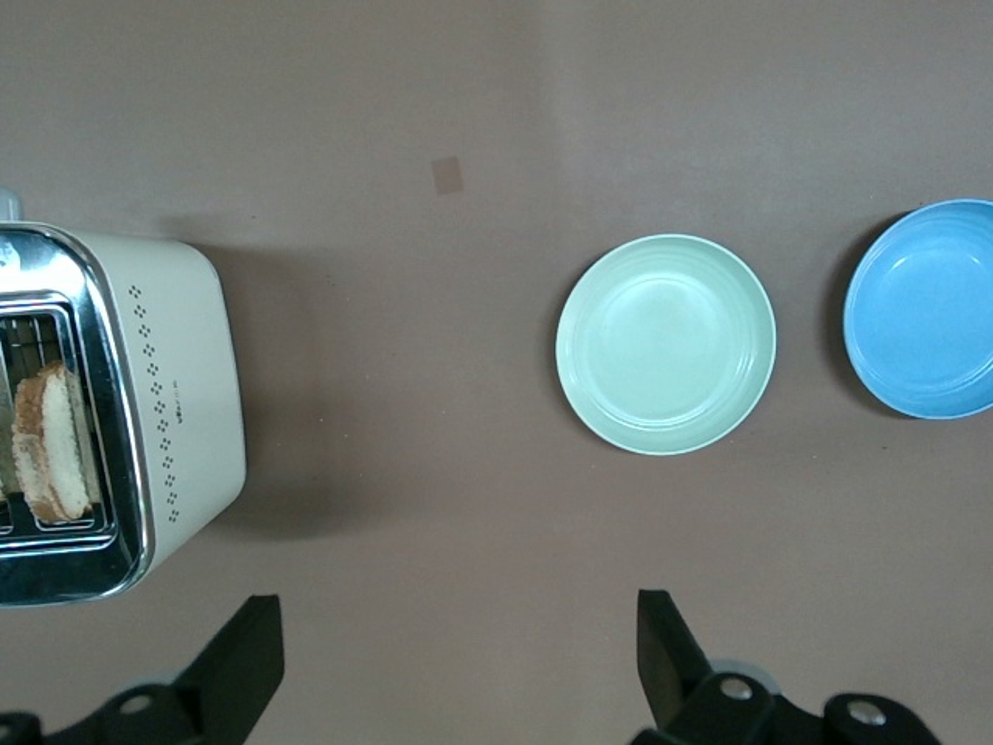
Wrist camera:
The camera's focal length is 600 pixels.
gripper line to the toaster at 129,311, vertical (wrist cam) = 8.7 cm up
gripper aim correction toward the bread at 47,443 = 26.6 cm left / 0.6 cm up
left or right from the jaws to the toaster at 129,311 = left
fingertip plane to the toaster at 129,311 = 23.6 cm
